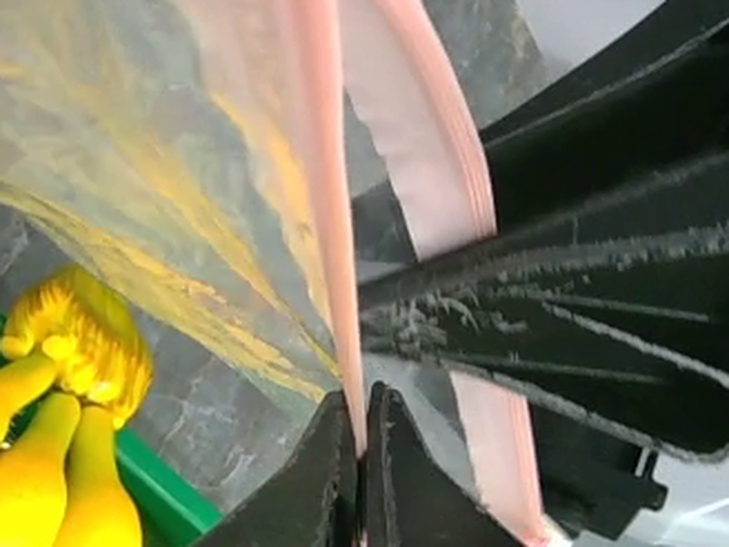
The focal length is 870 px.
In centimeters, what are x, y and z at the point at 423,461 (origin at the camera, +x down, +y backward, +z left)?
(2.3, -10.8, -0.7)

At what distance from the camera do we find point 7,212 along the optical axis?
0.352m

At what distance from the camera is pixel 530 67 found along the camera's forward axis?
59.9 cm

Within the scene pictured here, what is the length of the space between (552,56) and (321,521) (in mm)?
573

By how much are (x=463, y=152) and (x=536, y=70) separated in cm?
48.5

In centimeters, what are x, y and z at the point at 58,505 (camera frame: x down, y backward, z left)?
(6.9, -25.5, 9.0)

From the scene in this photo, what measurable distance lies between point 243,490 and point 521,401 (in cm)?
27.0

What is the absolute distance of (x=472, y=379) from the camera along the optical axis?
0.583 feet

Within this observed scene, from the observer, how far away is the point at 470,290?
152 millimetres

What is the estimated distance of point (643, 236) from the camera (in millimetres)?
137

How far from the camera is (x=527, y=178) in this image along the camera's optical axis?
0.169 metres

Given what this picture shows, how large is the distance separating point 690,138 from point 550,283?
1.67 inches

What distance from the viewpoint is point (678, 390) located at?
0.169 m

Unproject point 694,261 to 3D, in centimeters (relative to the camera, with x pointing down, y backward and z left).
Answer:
(-0.2, -14.7, -5.6)

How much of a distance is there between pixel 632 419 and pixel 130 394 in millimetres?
189

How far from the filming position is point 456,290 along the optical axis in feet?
0.499

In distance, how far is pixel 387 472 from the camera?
104 mm

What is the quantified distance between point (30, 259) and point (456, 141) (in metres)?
0.265
